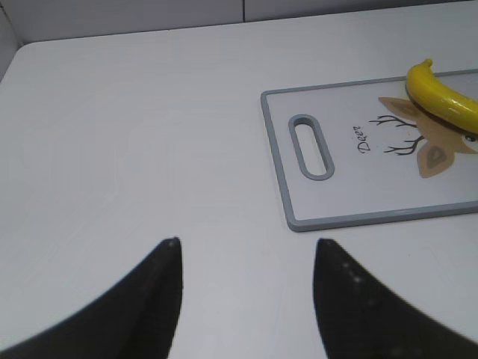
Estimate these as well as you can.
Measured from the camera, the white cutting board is seventeen inches away.
